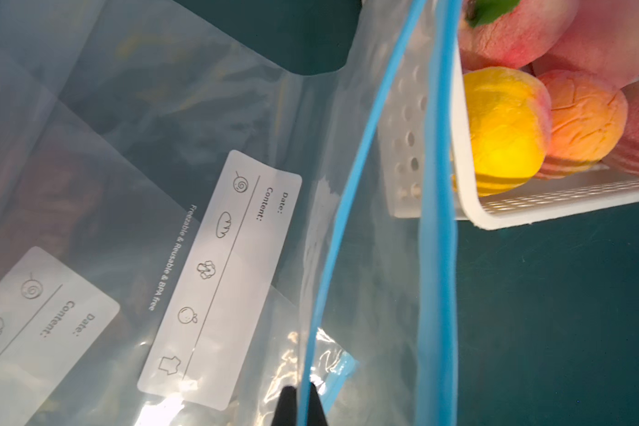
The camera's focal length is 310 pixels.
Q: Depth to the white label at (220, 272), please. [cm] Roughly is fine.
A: 18 cm
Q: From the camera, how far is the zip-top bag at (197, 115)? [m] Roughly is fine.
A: 0.18 m
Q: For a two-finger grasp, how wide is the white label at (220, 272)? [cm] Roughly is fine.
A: 5 cm
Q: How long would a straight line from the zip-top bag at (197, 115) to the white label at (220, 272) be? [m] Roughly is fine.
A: 0.09 m
